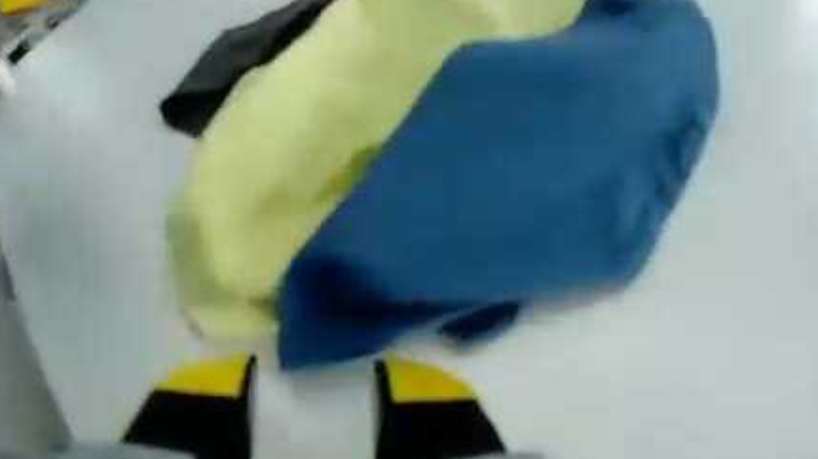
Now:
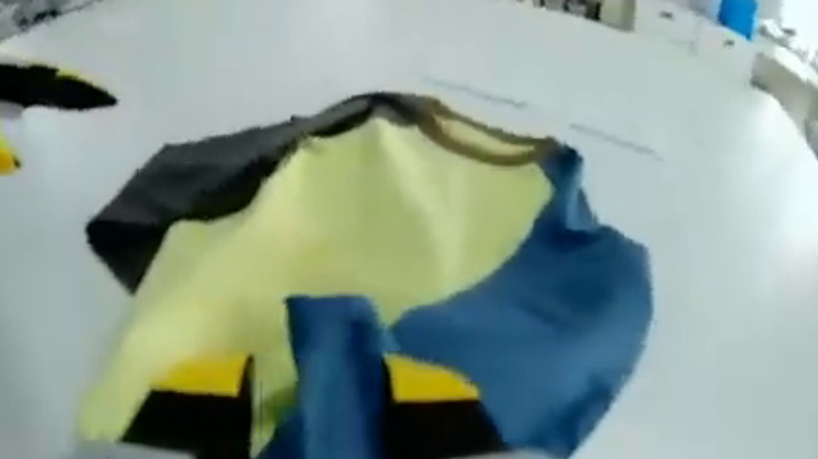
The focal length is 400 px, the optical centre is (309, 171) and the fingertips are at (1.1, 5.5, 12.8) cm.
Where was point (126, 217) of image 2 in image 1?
[195, 88]
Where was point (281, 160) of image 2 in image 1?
[332, 2]
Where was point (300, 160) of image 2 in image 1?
out of view
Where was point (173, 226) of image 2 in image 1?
[238, 79]
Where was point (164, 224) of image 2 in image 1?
[230, 81]
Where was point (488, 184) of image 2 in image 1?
out of view
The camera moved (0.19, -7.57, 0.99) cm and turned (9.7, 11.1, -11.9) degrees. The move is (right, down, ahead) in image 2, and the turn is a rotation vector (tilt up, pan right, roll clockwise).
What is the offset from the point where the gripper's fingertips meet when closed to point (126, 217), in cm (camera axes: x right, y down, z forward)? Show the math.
Match in image 1: (195, 88)
Lens distortion: too large to triangulate
Depth by eye ≈ 27.8 cm
Right of the camera ≈ -13.8 cm
Down from the camera ≈ 3.4 cm
Offset = (right, down, depth) - fingertips = (-13.8, 3.4, 27.8) - (1.1, 5.5, 12.8) = (-14.9, -2.1, 15.0) cm
If I closed now, would that point be between the fingertips? no
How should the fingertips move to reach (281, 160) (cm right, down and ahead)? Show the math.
Match in image 1: (332, 2)
Lens distortion: too large to triangulate
Depth by eye ≈ 31.6 cm
Right of the camera = (x - centre x) × depth / focal length = (281 - 309) × 31.6 / 400 = -2.2 cm
Down from the camera = (y - centre y) × depth / focal length = (160 - 171) × 31.6 / 400 = -0.9 cm
Offset = (right, down, depth) - fingertips = (-2.2, -0.9, 31.6) - (1.1, 5.5, 12.8) = (-3.3, -6.4, 18.8) cm
If I closed now, would that point be between the fingertips? no
